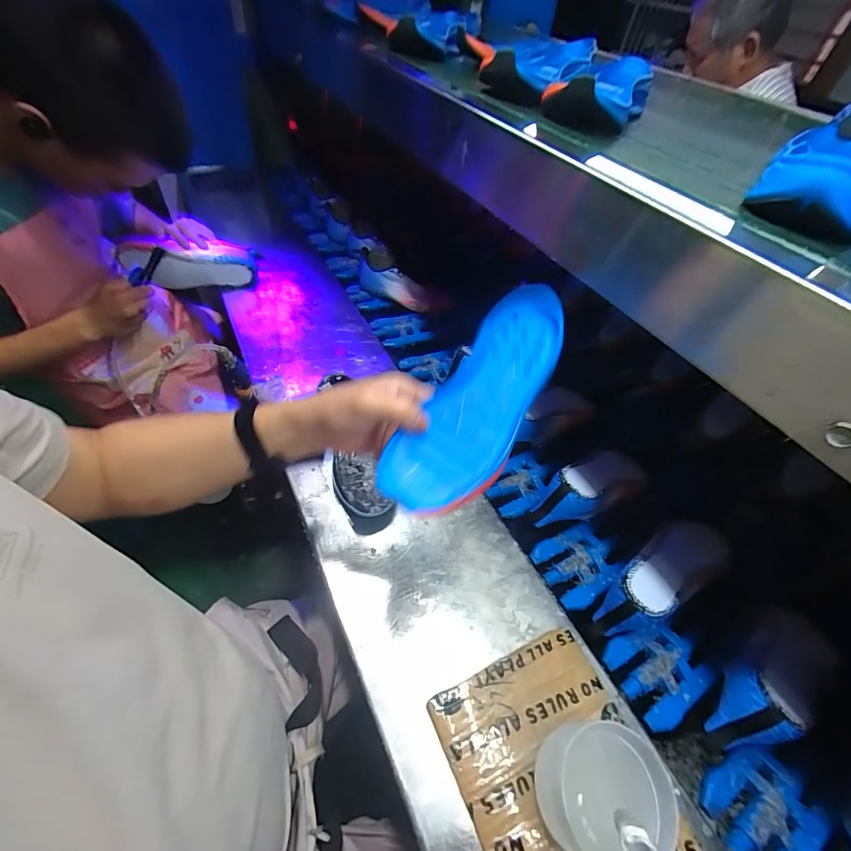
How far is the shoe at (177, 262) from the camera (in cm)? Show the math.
Opposite edges: (120, 264), (256, 265)
Physical span parallel to the image plane ≈ 26.7 cm
Span in pixels = √((256 - 120)² + (265 - 264)²) = 136 px
Focal length ≈ 390 px
Depth = focal length × physical span / span in pixels = 390 × 26.7 / 136 = 76.6 cm
